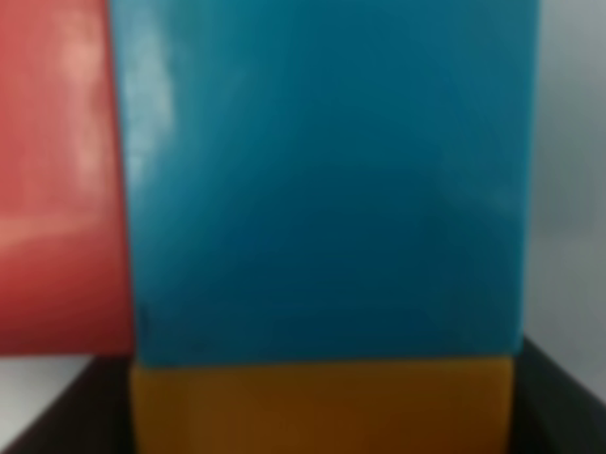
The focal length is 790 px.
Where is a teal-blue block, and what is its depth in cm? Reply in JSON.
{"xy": [326, 107], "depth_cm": 7.9}
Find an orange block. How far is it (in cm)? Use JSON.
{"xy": [393, 407], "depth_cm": 8.9}
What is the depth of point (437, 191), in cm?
8.2
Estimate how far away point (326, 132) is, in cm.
8.0
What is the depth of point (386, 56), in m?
0.078
